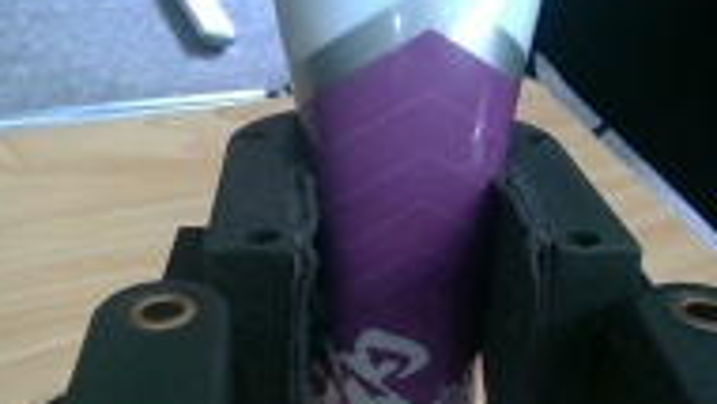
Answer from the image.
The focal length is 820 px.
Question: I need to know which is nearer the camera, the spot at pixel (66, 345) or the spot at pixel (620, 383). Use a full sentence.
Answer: In the comparison between the spot at pixel (66, 345) and the spot at pixel (620, 383), the closer to the camera is the spot at pixel (620, 383).

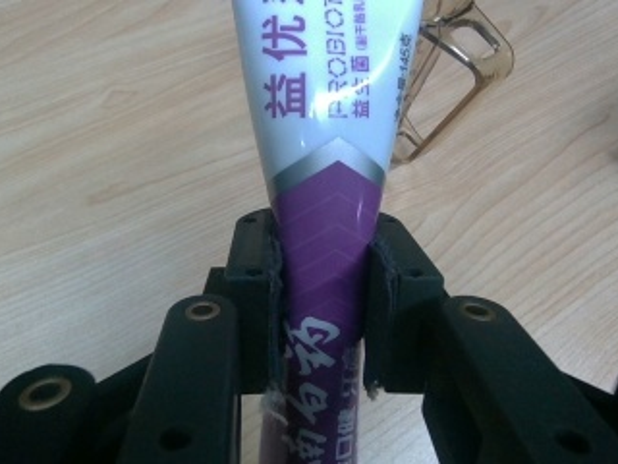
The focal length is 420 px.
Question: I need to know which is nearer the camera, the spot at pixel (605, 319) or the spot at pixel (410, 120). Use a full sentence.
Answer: In the comparison between the spot at pixel (605, 319) and the spot at pixel (410, 120), the closer to the camera is the spot at pixel (605, 319).

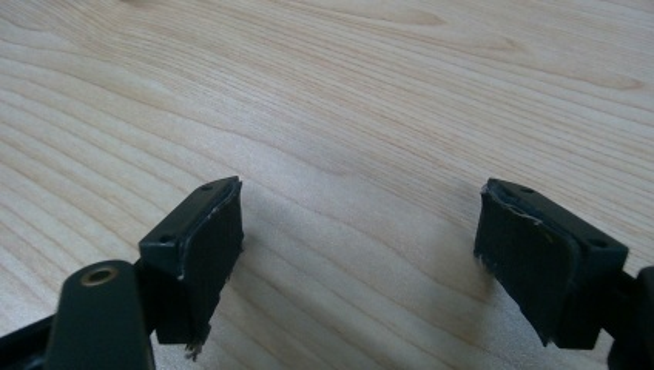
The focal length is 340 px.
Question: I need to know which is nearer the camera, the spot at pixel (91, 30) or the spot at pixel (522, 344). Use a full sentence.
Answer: In the comparison between the spot at pixel (91, 30) and the spot at pixel (522, 344), the closer to the camera is the spot at pixel (522, 344).

